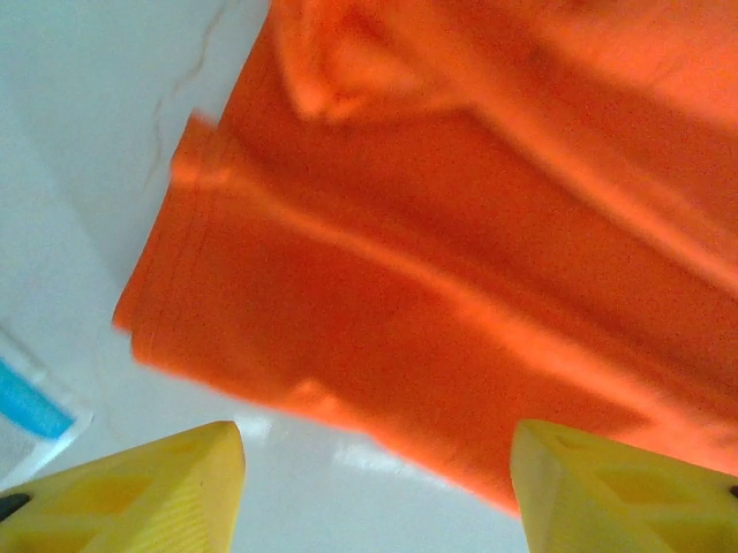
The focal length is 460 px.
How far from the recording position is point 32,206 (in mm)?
183

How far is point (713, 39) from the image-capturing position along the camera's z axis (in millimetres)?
150

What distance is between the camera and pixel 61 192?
7.15 inches

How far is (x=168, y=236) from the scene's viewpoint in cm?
17.4

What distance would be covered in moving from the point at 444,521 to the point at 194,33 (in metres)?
0.23

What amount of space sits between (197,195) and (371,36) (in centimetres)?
8.3

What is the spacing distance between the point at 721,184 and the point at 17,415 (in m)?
0.30

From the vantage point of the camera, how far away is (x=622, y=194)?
6.59 inches

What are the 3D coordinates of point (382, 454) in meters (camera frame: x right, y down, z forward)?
(0.006, 0.081, 0.205)

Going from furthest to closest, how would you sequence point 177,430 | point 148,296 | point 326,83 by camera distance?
point 177,430
point 148,296
point 326,83

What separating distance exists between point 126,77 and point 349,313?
125mm

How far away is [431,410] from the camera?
181mm

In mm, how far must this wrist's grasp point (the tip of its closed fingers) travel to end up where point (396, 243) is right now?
86

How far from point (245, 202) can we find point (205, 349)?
5.8 centimetres

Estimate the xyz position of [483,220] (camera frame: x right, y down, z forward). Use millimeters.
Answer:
(45, -22, 179)

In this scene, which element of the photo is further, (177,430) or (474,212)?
(177,430)

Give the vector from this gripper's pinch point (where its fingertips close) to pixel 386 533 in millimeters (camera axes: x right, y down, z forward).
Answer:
(7, 88, 120)

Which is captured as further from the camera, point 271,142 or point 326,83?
point 271,142

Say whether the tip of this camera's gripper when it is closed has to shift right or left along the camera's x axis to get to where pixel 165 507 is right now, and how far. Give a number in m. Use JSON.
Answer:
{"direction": "left", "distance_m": 0.030}

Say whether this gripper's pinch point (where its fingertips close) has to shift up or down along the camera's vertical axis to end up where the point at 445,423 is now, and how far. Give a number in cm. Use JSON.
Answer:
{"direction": "down", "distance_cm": 2.5}

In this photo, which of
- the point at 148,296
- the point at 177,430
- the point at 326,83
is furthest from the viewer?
the point at 177,430

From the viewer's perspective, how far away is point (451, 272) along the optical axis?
16.9 centimetres

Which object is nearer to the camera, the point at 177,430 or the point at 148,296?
the point at 148,296

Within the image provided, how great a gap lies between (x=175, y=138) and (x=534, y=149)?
136mm

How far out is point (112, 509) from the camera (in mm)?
64

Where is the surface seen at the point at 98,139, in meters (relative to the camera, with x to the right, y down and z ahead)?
(-0.107, -0.054, 0.177)

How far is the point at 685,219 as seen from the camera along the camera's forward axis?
17.2 centimetres
